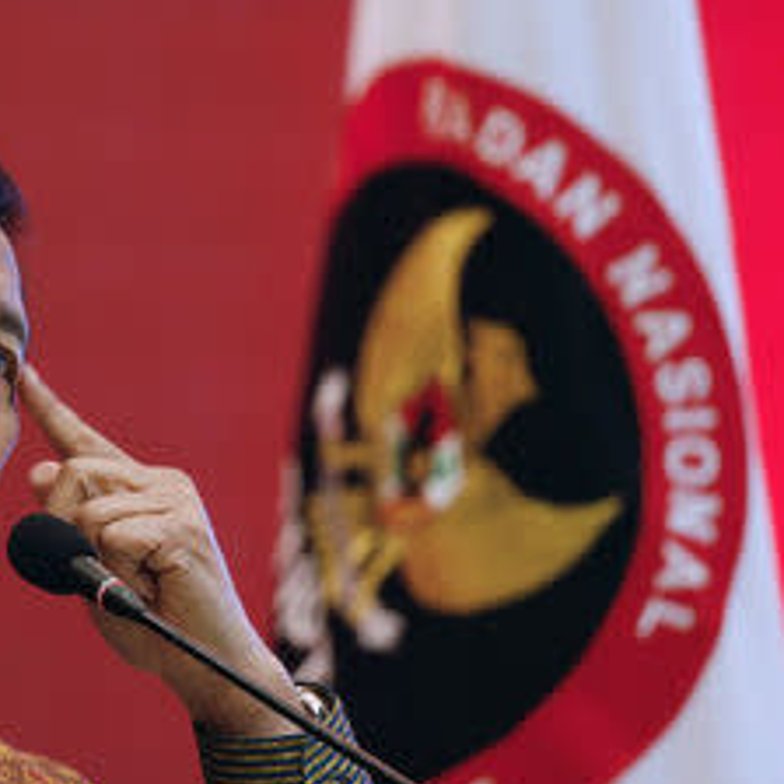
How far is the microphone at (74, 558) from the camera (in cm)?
318.3
